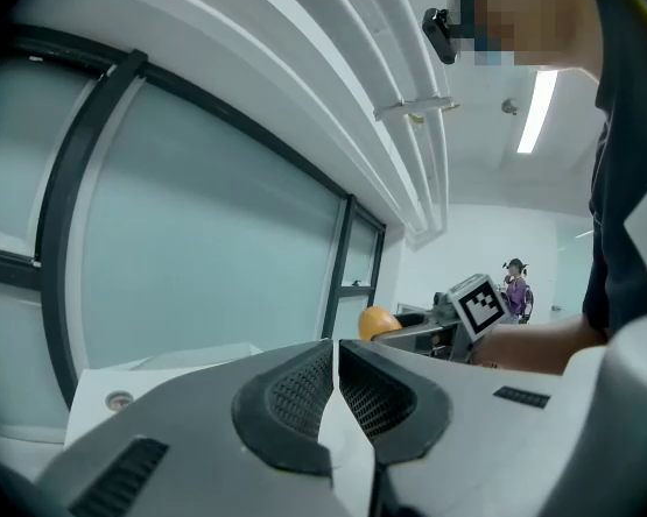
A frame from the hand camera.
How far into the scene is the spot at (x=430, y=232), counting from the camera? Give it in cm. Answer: 279.5 cm.
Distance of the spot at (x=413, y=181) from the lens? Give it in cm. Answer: Around 144.6 cm.
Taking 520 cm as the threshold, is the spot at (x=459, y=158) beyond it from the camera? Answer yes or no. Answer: no
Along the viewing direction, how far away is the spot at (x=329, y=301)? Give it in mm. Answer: 1554 mm from the camera.
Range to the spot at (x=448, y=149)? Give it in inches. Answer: Maybe 90.3 in.
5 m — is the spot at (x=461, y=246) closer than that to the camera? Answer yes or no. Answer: yes
